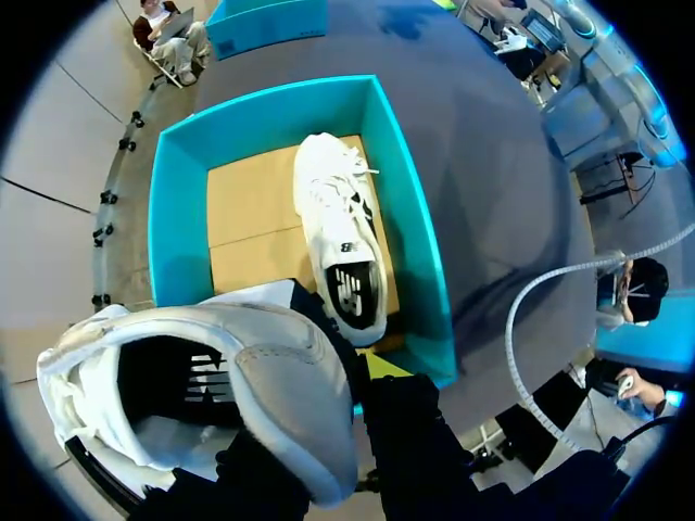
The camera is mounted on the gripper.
In this photo, of the point at (x=343, y=282) and the point at (x=470, y=272), the more distant one is the point at (x=470, y=272).
Out of the point at (x=454, y=358) and the box at pixel (x=178, y=216), closest to the camera is the point at (x=454, y=358).
Seen from the camera, the point at (x=458, y=264) lies at a depth of 34.9 cm.
The direct distance between the point at (x=343, y=282) and the box at pixel (x=178, y=216) works out to 24.3 cm.
